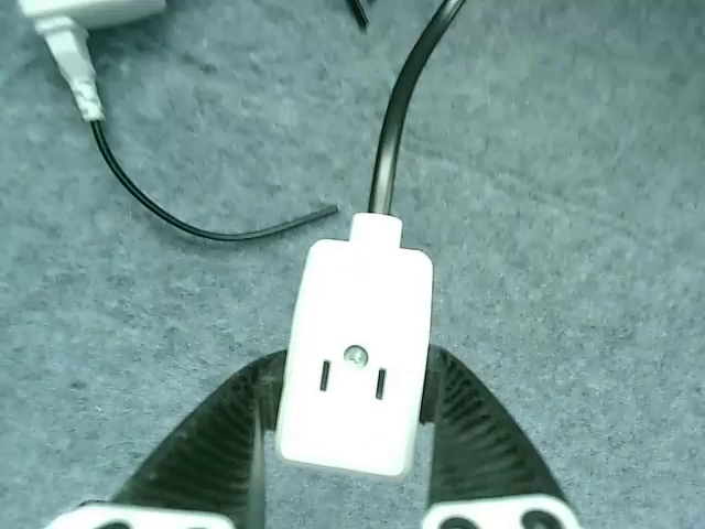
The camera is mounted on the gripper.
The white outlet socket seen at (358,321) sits 4 in from the camera.
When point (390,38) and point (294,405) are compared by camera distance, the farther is point (390,38).
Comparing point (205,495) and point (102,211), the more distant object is point (102,211).
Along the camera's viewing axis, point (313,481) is 10 in out.
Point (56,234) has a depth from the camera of 9 in.
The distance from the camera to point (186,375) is 9 in.
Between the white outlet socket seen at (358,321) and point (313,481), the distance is 7 in.
